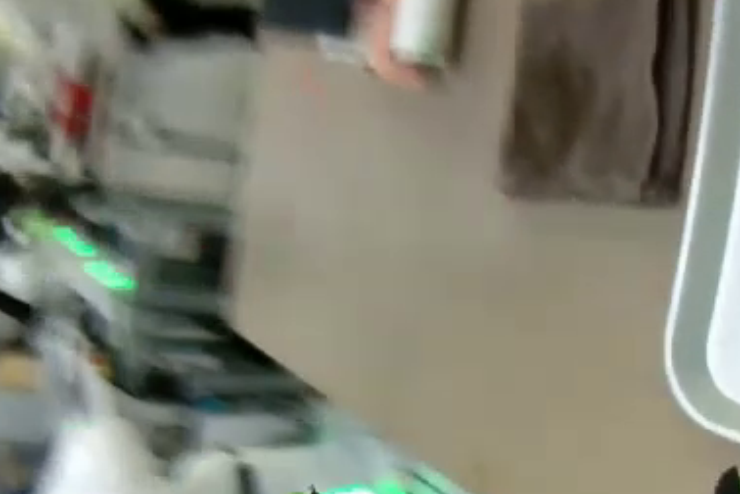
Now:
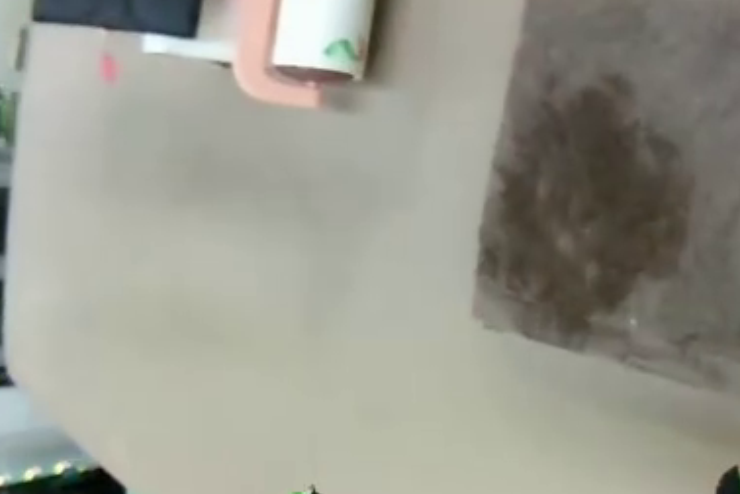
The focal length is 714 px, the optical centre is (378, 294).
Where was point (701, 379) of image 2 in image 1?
[605, 192]
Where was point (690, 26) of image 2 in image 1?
[593, 2]
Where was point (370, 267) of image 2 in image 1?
[455, 181]
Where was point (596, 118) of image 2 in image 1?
[555, 63]
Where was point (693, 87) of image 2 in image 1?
[596, 34]
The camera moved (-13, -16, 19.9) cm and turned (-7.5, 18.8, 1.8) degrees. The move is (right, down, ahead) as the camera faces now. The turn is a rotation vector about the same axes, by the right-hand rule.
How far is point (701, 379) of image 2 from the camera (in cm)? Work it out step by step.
Same point in image 1: (605, 192)
Lens distortion: too large to triangulate
Depth by eye: about 25.6 cm
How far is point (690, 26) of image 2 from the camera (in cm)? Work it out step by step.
Same point in image 1: (593, 2)
Lens distortion: too large to triangulate
Depth by eye: about 25.0 cm
